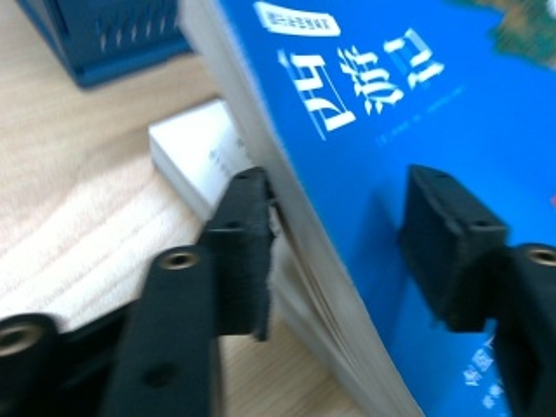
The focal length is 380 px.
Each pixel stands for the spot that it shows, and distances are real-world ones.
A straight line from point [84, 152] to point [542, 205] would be seventeen centimetres long.
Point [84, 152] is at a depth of fifteen centimetres.
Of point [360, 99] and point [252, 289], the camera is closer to point [252, 289].
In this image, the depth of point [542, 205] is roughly thirteen centimetres.
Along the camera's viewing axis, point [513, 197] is thirteen centimetres out.
